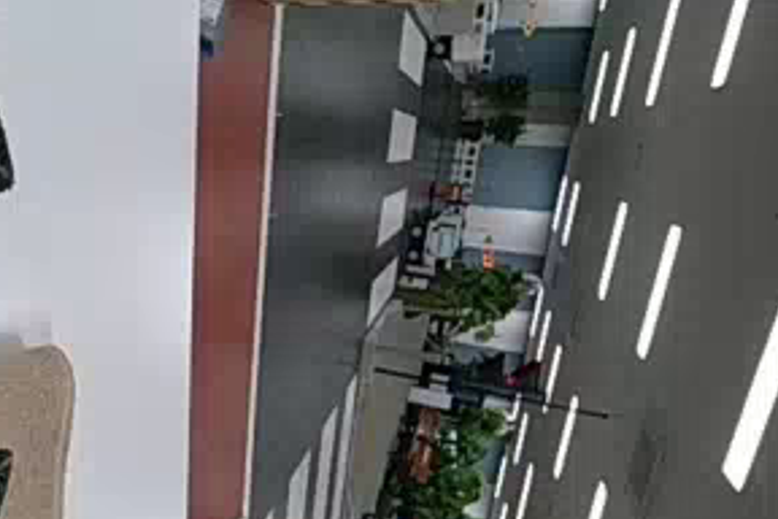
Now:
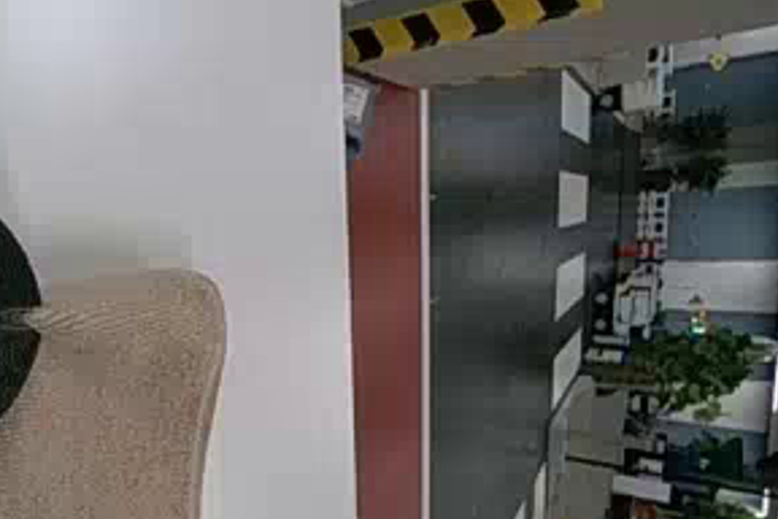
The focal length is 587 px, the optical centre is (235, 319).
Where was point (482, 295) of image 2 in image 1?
[316, 217]
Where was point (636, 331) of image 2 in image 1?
[440, 263]
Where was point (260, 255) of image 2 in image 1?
[125, 94]
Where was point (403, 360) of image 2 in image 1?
[241, 270]
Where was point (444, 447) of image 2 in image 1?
[272, 353]
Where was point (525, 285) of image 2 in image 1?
[354, 212]
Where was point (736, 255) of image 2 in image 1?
[521, 204]
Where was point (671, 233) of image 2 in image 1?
[476, 180]
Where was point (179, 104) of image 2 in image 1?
out of view
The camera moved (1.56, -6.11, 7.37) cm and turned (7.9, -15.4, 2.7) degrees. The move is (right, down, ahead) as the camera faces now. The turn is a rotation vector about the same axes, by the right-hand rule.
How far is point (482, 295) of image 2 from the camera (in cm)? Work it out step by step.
Same point in image 1: (316, 217)
Lens distortion: small
Corrected for the turn = (316, 217) rotated by (-7.9, 15.4, -2.7) degrees = (481, 287)
Shift in y = 287 − 295 = -8 px, too small to triangulate
Depth ≈ 383.5 cm
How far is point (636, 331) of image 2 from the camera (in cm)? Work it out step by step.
Same point in image 1: (440, 263)
Lens distortion: small
Corrected for the turn = (440, 263) rotated by (-7.9, 15.4, -2.7) degrees = (638, 327)
Shift in y = 327 − 331 = -4 px, too small to triangulate
Depth ≈ 827.7 cm
